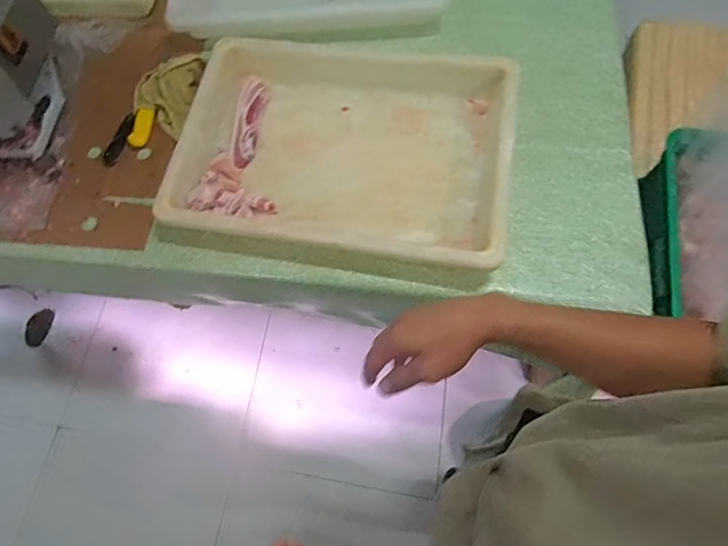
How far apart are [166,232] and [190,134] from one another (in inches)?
7.29

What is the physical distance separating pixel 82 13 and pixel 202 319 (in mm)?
890

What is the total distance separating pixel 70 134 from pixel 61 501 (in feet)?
3.553

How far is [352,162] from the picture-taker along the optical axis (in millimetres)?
851

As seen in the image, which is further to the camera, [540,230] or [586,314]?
[540,230]

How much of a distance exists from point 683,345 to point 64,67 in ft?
3.959

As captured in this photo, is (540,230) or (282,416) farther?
(282,416)

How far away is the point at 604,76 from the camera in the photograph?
3.032ft

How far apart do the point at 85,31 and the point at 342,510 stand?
4.534 feet

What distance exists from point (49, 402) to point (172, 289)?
0.993 m

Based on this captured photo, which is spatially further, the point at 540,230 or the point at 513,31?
the point at 513,31

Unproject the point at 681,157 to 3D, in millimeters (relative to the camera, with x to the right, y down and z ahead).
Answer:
(565, -207, 851)

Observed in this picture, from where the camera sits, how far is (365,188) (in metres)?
0.836

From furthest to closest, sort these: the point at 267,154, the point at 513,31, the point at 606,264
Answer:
1. the point at 513,31
2. the point at 267,154
3. the point at 606,264

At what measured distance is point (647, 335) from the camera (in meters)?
0.403

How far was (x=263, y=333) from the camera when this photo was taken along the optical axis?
58.10 inches

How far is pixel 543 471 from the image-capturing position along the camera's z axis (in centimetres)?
39.1

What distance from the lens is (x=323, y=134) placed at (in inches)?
34.82

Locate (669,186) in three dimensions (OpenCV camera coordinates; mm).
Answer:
(541, -154, 846)

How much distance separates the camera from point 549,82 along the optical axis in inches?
35.58

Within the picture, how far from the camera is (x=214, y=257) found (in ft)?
2.632

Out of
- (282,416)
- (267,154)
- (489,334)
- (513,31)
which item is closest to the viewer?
(489,334)

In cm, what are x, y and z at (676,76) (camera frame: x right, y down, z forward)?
(70.1, -44.5, 107.3)
